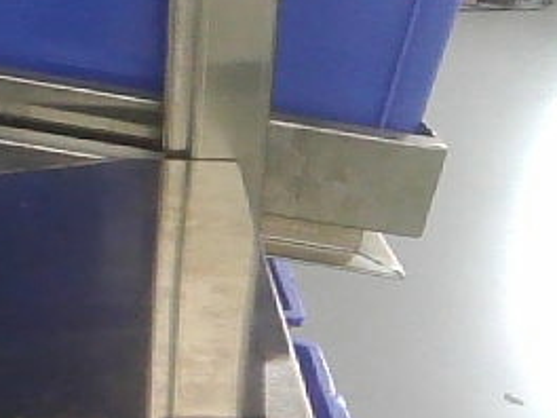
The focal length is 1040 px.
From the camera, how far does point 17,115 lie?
0.67m

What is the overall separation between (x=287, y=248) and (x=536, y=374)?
1.35 m

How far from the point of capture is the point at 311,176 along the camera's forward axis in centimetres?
71.1

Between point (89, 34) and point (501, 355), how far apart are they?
1.51m

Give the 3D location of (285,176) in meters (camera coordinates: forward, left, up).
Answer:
(0.704, -0.005, 0.022)

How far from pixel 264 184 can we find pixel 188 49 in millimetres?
114

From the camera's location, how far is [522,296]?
228.2 centimetres

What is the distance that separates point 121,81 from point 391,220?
0.21 meters

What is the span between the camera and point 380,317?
2.14m

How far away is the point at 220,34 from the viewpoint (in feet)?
2.06

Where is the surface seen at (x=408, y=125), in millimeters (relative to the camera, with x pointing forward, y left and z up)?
(757, -90, 59)

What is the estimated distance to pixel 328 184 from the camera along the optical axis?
2.350 feet

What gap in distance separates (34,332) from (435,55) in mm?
405

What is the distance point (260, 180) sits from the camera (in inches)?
26.08

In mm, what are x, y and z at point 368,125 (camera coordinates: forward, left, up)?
(749, -62, 59)

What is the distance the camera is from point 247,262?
20.44 inches

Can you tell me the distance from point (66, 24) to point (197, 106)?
4.47 inches

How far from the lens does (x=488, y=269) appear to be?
2.40 metres
